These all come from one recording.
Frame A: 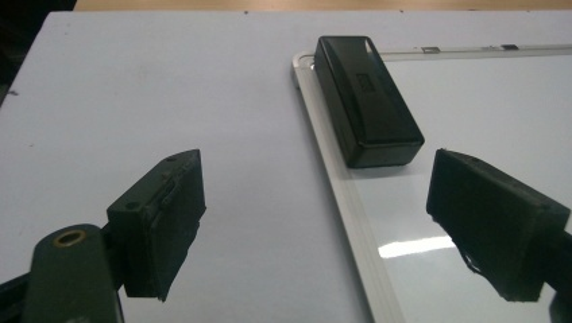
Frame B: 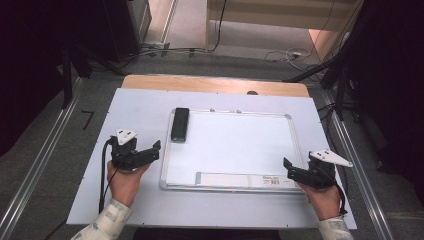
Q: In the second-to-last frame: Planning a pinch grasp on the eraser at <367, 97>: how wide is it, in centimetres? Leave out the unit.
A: 5.3
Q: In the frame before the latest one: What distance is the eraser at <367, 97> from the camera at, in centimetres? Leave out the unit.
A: 21.6
